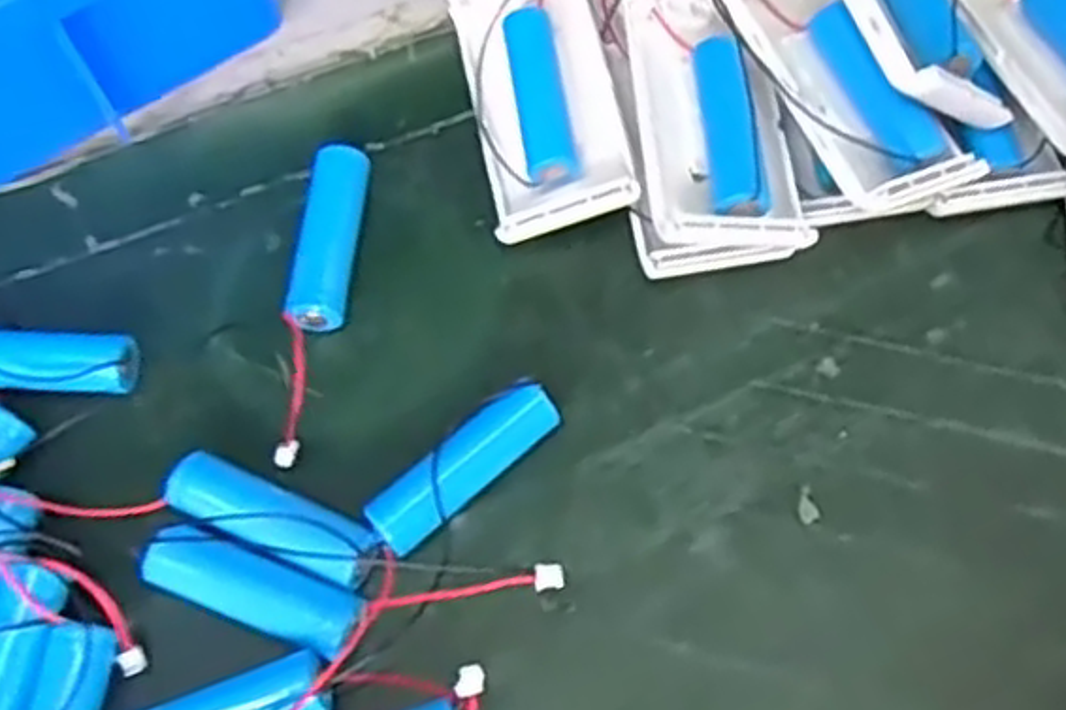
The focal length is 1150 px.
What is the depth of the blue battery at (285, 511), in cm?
26.4
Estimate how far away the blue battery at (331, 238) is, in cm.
30.1
